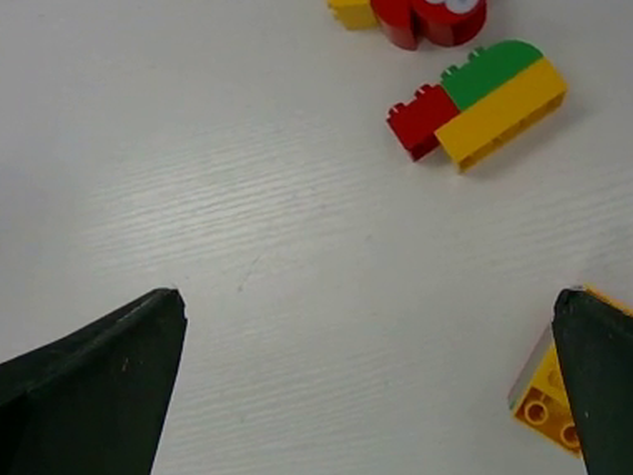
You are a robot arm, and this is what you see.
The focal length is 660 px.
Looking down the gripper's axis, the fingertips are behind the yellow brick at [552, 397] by 4 centimetres.
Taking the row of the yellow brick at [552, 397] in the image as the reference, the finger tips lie above it.
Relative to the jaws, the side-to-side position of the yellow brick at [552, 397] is 8 centimetres to the right.
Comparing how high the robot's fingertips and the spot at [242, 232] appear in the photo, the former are lower.
